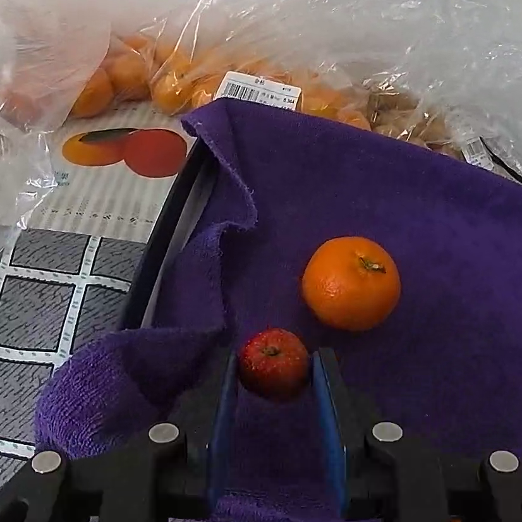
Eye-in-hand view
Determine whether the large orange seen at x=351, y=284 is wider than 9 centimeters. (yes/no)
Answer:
no
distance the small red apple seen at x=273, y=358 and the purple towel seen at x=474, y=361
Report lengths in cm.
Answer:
12.2 centimeters
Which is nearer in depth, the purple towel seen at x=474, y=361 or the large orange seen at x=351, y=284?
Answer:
the large orange
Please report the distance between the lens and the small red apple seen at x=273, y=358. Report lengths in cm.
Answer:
11.2 centimeters
